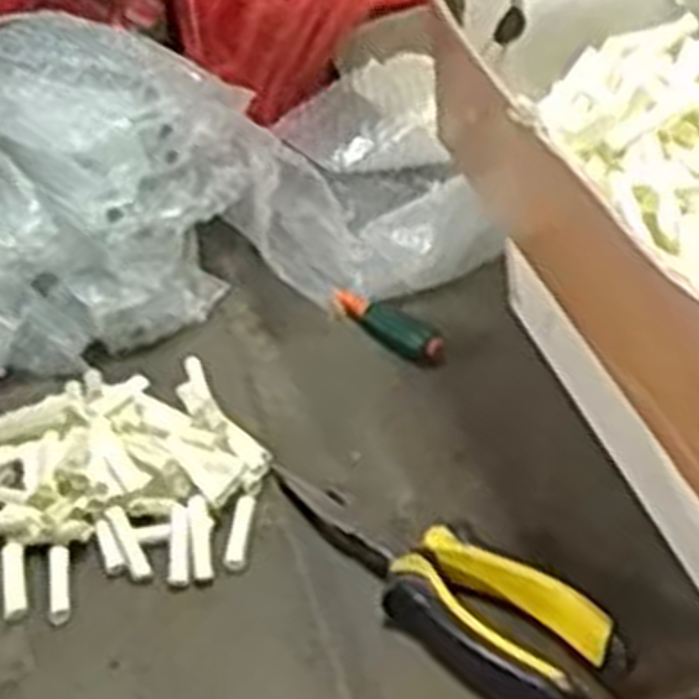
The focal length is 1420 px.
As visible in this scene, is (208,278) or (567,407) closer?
(567,407)

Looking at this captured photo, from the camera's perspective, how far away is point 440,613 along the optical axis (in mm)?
540

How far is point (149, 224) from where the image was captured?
0.69m

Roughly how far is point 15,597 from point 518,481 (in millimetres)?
213

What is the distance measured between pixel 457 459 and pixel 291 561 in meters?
0.09

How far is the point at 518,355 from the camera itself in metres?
0.67

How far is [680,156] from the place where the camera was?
541mm

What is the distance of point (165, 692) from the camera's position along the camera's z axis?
545 mm

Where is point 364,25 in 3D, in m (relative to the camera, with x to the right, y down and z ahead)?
(0.009, -0.188, 0.824)

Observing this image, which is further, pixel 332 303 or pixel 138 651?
pixel 332 303

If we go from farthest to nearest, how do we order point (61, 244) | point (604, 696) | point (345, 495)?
point (61, 244)
point (345, 495)
point (604, 696)

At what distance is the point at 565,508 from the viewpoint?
60.2 cm

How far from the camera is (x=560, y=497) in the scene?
1.987 feet

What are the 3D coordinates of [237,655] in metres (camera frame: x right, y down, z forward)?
(-0.043, 0.118, 0.555)

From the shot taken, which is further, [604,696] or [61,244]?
[61,244]

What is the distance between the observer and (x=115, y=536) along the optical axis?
59.6cm

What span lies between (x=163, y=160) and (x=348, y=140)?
0.11m

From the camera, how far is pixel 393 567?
55.6 cm

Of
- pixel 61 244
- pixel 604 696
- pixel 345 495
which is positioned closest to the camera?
pixel 604 696

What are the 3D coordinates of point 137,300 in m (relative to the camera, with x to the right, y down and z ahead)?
(-0.101, -0.024, 0.684)

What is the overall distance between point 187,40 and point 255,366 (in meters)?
0.26

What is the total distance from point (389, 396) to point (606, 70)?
177mm

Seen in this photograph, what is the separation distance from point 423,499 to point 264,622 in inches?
3.58
